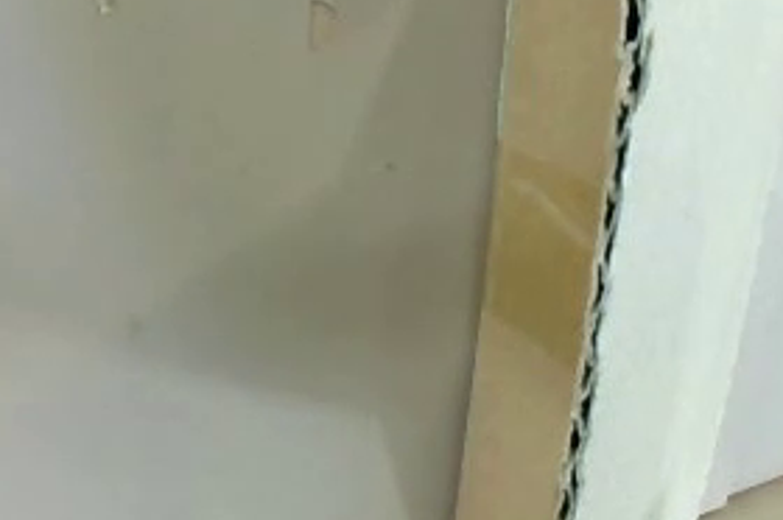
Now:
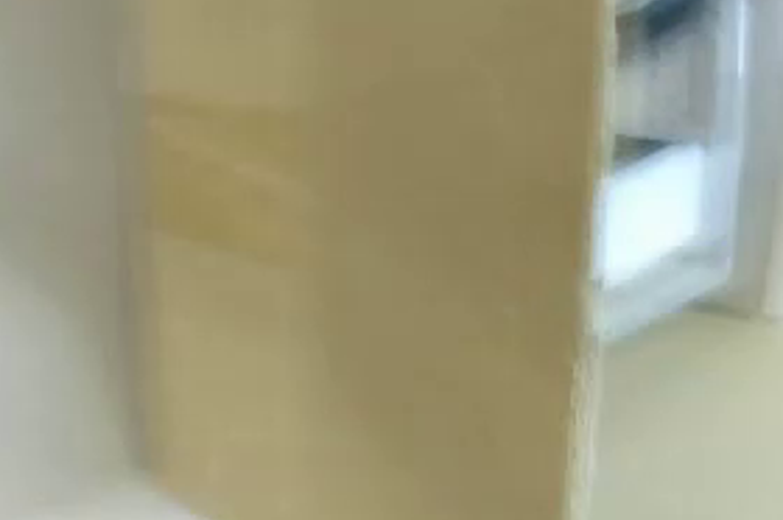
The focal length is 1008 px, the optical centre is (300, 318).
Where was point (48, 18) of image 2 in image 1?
[414, 28]
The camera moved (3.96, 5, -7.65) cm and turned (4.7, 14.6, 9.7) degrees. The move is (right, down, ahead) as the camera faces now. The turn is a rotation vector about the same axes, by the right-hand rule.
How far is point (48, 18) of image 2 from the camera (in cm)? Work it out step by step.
In image 1: (414, 28)
Lens distortion: too large to triangulate
Depth by eye ≈ 32.0 cm
